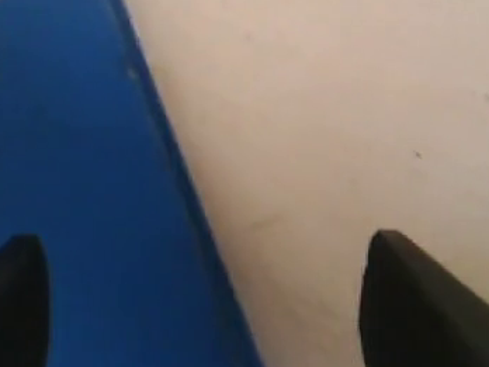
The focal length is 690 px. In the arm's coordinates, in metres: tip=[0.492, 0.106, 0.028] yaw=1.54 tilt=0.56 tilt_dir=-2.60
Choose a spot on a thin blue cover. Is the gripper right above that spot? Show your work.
Thin blue cover: at (16, 120)
Spot straight below the gripper: (238, 263)
Offset right in the image: about -0.052 m
Offset up in the image: about 0.029 m
Image right, in the arm's axes = (cos(yaw), sin(yaw)) = (cos(1.54), sin(1.54)) = (0.031, 1.000)
Image up, in the arm's axes = (-sin(yaw), cos(yaw)) = (-1.000, 0.031)
Move = offset right * image right + offset up * image up = -0.052 * (0.031, 1.000) + 0.029 * (-1.000, 0.031) = (-0.031, -0.051) m
Goal = tip + move = (0.492, 0.106) + (-0.031, -0.051) = (0.461, 0.055) m
Length of the move = sqrt((-0.031)^2 + (-0.051)^2) = 0.060 m
Lined up (within 0.02 m)? 0.060 >= 0.02, so no
